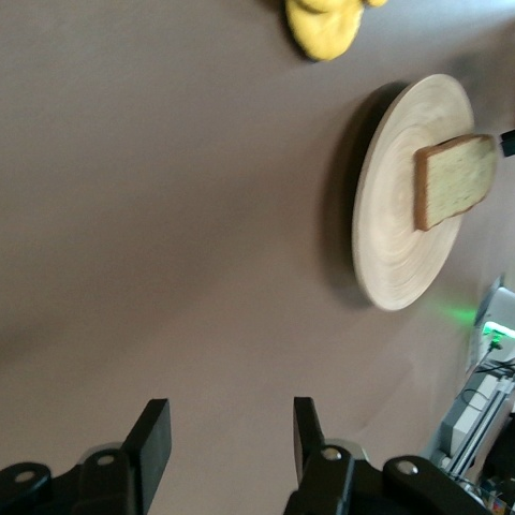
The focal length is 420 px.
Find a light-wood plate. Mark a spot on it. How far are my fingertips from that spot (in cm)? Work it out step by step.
Where the fingertips would meet: pixel (232, 419), depth ~ 16.4 cm
Light-wood plate: pixel (399, 258), depth ~ 57.9 cm
Ahead = object depth - fingertip depth = 57.9 - 16.4 = 41.5 cm
Right of the fingertips ~ 20.7 cm
Down from the fingertips ~ -6.8 cm
Total distance = sqrt(ahead**2 + right**2 + down**2) = sqrt(41.5**2 + 20.7**2 + (-6.8)**2) = 46.9 cm
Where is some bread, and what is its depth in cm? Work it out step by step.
Pixel: (456, 168)
Edge pixels: (455, 138), (455, 215)
Span in pixels = 215 - 138 = 77 px
Physical span ~ 11.0 cm
Distance from the camera = focal length * physical span / span in pixels = 420 * 11.0 / 77 = 60.0 cm
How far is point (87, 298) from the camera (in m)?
0.287
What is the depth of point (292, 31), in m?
0.358
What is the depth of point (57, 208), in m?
0.257
